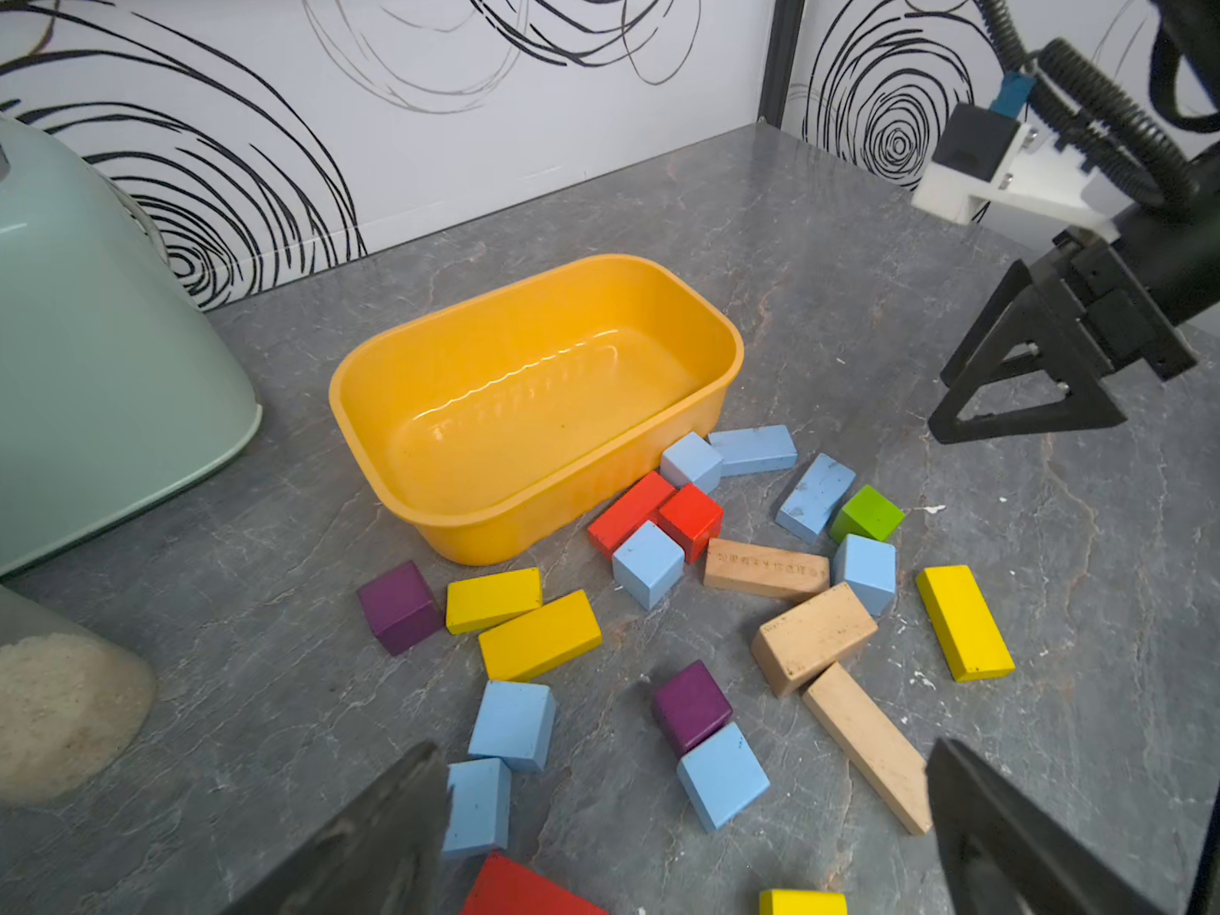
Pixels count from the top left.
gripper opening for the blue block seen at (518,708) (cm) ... 3
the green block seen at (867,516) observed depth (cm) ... 32
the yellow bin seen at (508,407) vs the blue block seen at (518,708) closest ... blue block
